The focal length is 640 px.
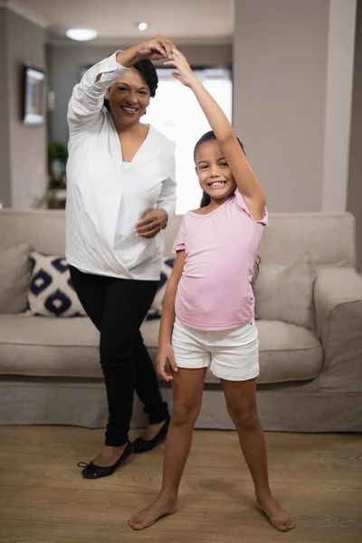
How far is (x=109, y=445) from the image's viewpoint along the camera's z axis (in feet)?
7.24

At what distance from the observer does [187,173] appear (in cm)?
840

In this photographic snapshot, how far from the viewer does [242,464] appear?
231 cm

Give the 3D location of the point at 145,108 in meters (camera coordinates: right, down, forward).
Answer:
(-0.12, -0.54, 2.09)

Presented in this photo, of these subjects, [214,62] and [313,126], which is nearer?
[313,126]

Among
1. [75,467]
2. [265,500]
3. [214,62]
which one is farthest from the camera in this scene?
[214,62]

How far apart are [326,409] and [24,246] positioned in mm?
1531

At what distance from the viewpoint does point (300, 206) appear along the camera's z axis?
3943mm

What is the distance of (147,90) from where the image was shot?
80.6 inches

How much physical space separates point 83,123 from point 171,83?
22.3ft

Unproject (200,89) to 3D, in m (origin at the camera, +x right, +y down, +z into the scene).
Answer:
(0.05, -0.47, 1.63)

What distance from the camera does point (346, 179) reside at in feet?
12.5

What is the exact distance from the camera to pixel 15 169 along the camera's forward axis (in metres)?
6.36

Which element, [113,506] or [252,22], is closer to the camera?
[113,506]

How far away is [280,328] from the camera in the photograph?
264 cm

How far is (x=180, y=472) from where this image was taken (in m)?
1.88

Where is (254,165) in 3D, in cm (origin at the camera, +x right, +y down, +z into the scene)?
(46, -67, 400)

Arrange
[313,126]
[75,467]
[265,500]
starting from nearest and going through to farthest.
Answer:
[265,500], [75,467], [313,126]

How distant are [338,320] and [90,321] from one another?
1036mm

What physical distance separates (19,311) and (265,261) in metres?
1.16

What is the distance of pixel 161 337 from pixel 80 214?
0.50m

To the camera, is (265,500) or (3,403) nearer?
(265,500)

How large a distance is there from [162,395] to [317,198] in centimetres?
184
